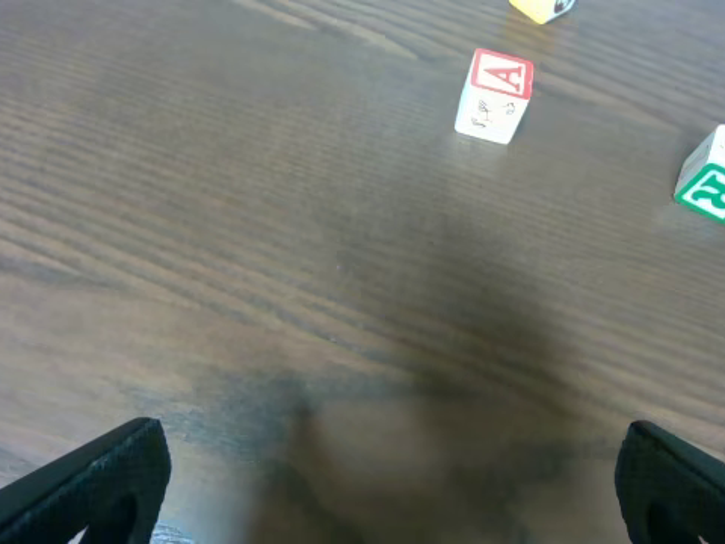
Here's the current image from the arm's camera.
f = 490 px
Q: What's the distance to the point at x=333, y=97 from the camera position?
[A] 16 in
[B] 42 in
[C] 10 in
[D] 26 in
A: C
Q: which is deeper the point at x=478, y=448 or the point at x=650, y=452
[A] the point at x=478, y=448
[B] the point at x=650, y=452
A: A
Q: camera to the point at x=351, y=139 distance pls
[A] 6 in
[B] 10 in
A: B
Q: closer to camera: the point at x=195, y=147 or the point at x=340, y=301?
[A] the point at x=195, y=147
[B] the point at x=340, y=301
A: B
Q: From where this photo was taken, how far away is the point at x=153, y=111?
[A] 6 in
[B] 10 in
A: B
